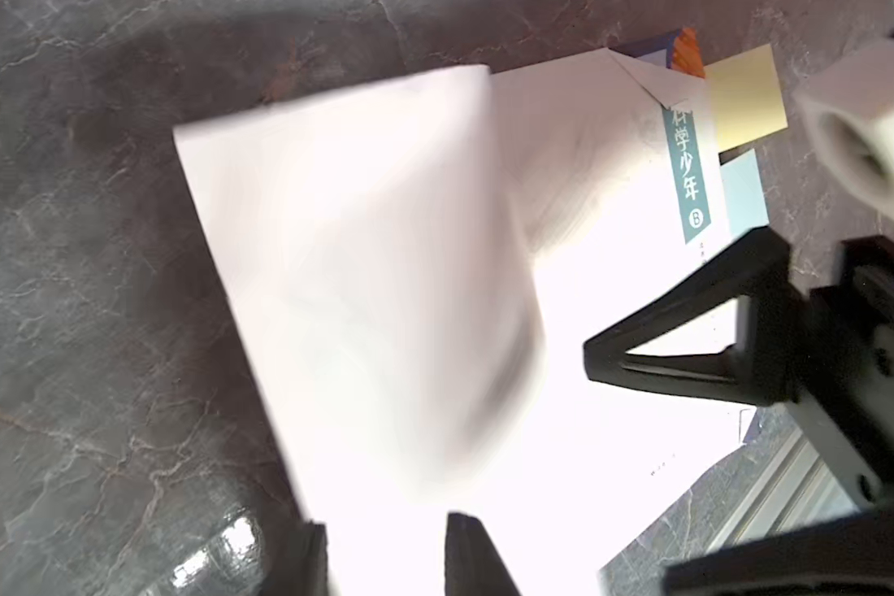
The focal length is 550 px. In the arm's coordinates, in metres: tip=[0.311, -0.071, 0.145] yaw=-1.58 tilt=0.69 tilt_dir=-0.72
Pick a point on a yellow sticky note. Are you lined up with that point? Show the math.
Yellow sticky note: pixel (742, 80)
Spot straight below the gripper: (224, 382)
Error right in the image: about 0.321 m
Error up in the image: about 0.150 m
Image right, in the arm's axes = (cos(yaw), sin(yaw)) = (cos(-1.58), sin(-1.58)) = (-0.009, -1.000)
Image up, in the arm's axes = (-sin(yaw), cos(yaw)) = (1.000, -0.009)
Move = error right * image right + error up * image up = 0.321 * (-0.009, -1.000) + 0.150 * (1.000, -0.009) = (0.147, -0.322) m
New position = tip + move = (0.311, -0.071) + (0.147, -0.322) = (0.458, -0.393) m
Distance to move = sqrt(0.147^2 + (-0.322)^2) = 0.354 m
Lined up (within 0.02 m)? 0.354 >= 0.02, so no
